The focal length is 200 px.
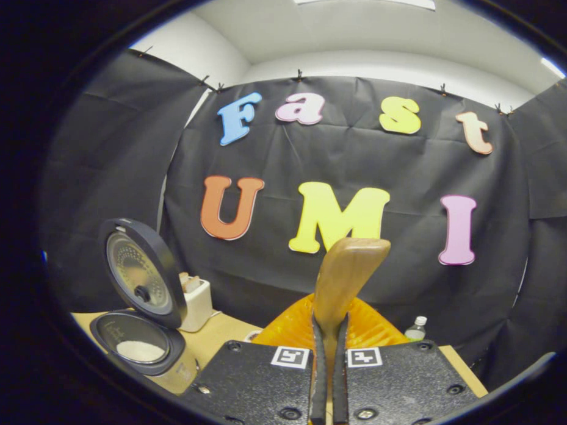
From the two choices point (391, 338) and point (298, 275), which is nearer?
point (391, 338)

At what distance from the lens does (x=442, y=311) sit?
1.565 feet

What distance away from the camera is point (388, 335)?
7.1 centimetres

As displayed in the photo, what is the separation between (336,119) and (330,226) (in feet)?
1.731

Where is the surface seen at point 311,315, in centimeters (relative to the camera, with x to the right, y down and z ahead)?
(1.4, 7.2, 10.6)

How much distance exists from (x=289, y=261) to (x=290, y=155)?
476mm

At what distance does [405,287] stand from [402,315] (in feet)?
0.441

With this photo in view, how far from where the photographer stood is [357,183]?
0.693 m

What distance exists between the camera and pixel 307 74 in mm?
851

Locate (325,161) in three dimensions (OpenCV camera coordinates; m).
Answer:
(0.159, -0.226, 0.742)

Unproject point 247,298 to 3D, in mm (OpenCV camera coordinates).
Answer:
(-160, 386, 722)

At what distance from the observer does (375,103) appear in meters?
0.711

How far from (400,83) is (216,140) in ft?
3.328

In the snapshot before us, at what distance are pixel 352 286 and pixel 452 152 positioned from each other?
86.2 cm

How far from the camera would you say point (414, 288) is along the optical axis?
53.5 centimetres

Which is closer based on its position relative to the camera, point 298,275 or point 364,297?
point 364,297

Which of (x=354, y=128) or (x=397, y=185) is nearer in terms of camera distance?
(x=397, y=185)

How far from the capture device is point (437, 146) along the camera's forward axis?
0.589 metres

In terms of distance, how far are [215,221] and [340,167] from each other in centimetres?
56.9

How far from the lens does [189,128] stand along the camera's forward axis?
944mm

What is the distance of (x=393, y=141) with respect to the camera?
2.174 feet
